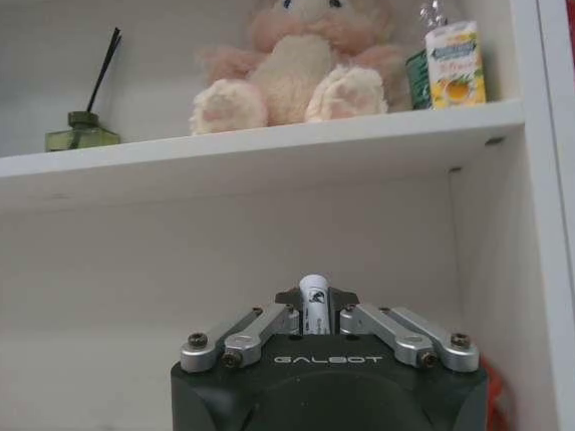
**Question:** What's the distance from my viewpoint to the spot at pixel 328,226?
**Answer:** It's roughly 0.536 metres from the lens.

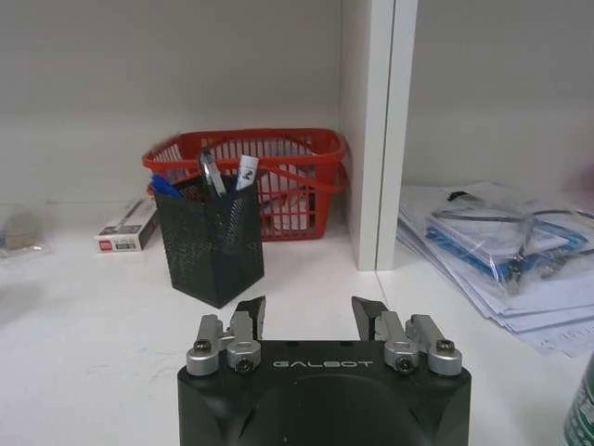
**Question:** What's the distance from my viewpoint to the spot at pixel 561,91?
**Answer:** It's roughly 0.540 metres from the lens.

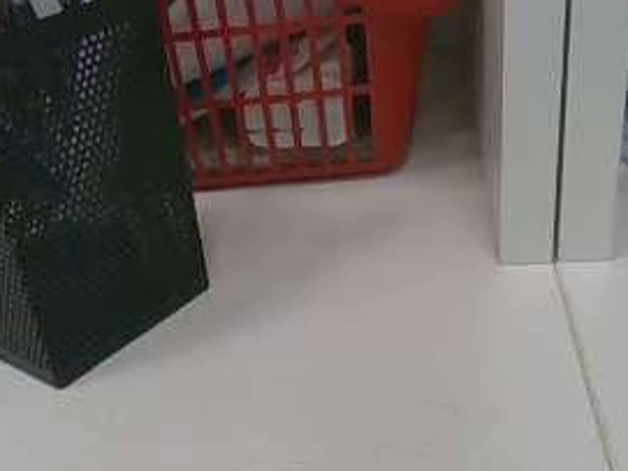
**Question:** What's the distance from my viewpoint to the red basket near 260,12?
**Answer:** It's roughly 0.353 metres from the lens.

